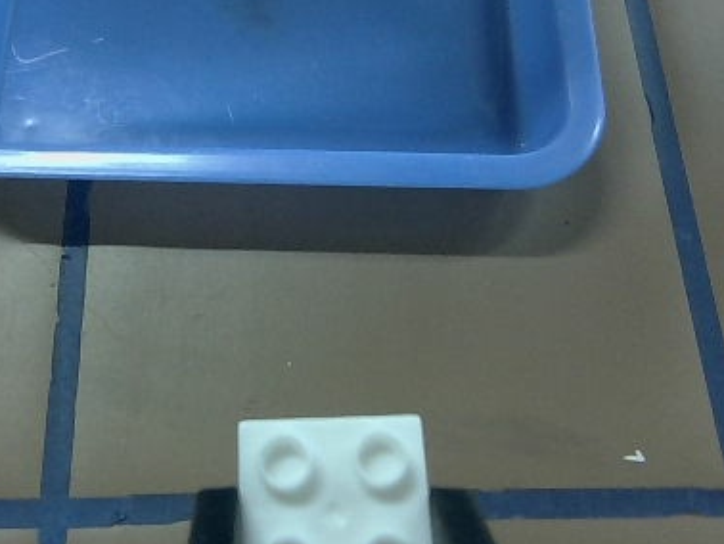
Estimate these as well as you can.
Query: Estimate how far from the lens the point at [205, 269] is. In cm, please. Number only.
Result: 33.7
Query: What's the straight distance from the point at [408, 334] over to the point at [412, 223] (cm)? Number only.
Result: 4.5
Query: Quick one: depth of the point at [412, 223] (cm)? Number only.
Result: 35.2
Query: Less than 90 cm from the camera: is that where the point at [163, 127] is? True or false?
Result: True.
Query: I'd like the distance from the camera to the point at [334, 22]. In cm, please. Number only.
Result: 38.4
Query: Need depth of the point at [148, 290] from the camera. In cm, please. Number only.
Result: 33.3
